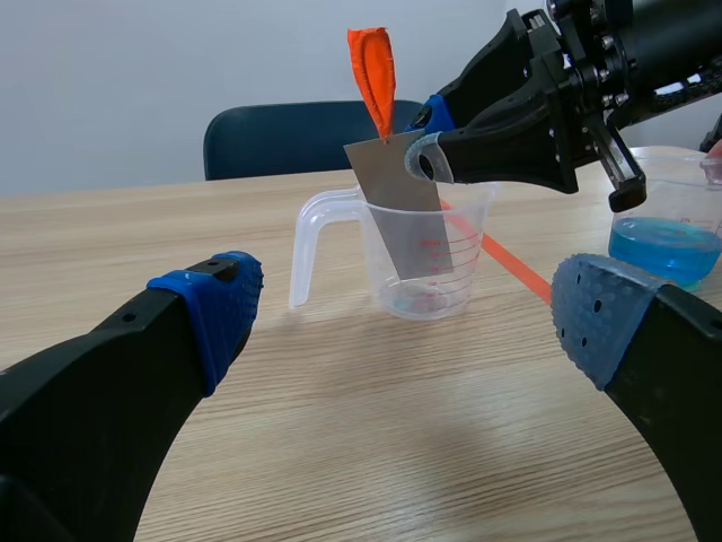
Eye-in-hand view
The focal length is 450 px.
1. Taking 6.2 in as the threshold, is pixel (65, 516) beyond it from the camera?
No.
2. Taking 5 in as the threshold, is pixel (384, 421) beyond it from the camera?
Yes.
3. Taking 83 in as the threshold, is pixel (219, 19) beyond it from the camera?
No.
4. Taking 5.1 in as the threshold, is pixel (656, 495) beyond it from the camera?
Yes.
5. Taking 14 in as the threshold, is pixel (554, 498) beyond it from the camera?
No.
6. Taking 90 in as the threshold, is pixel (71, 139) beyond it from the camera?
No.
